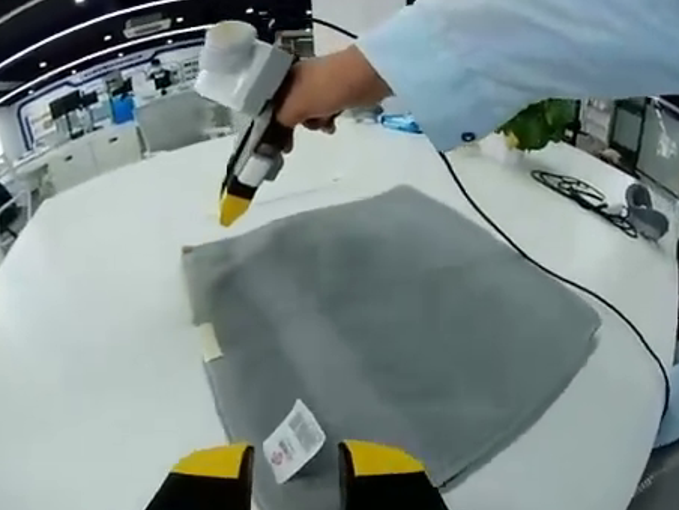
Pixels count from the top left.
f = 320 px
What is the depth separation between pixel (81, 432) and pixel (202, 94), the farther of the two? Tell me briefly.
Pixel (202, 94) is 7.0 centimetres farther back.
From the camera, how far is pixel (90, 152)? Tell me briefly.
Roughly 187.8 centimetres from the viewpoint.
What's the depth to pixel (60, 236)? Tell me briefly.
About 43.7 centimetres.
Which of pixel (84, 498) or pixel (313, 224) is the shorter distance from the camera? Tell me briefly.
The closer one is pixel (84, 498).
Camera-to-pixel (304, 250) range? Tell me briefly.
Roughly 35.8 centimetres from the viewpoint.
